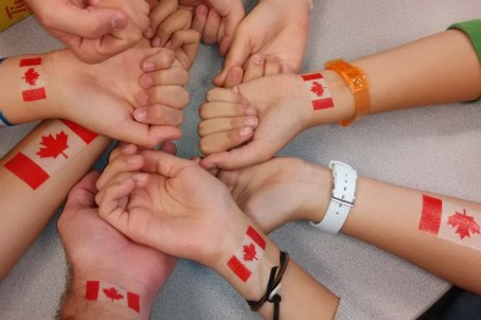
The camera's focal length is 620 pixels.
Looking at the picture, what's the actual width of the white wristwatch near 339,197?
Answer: 0.7 in.
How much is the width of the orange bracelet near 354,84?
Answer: 0.7 in.
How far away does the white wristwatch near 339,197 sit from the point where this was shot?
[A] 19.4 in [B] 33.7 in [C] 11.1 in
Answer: [A]
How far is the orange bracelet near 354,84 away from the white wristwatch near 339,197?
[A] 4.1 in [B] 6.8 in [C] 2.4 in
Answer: [A]
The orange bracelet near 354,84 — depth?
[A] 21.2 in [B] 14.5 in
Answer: [A]
